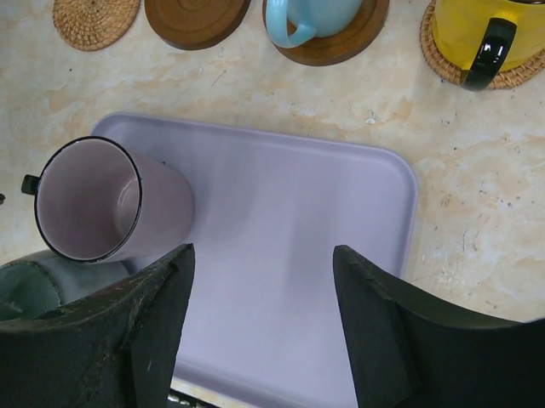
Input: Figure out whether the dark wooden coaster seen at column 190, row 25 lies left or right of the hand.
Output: left
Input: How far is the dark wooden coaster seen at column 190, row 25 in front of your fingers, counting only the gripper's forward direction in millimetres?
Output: 254 mm
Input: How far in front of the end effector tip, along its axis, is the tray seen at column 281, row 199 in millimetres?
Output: 106 mm
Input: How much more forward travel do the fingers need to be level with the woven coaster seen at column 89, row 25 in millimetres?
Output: 291 mm
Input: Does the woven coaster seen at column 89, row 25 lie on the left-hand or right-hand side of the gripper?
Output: left
